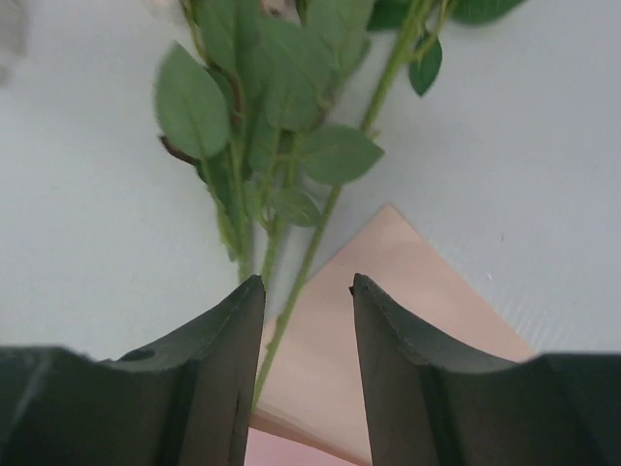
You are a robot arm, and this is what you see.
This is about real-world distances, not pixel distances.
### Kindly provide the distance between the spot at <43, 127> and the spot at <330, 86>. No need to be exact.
0.19 meters

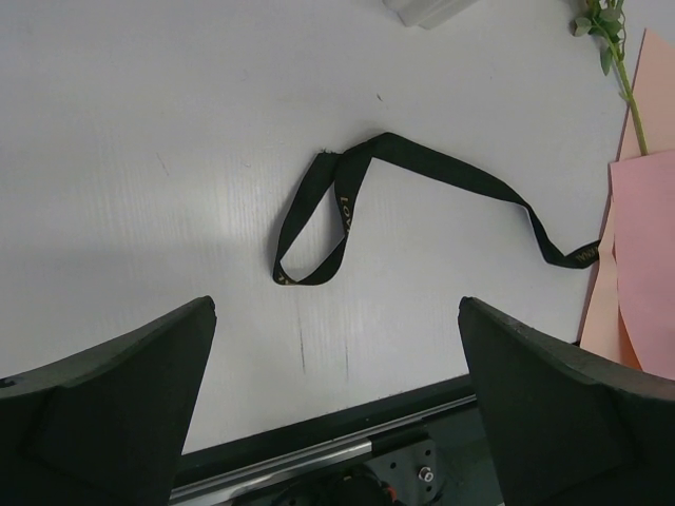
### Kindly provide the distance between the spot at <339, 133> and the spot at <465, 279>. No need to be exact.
0.19 meters

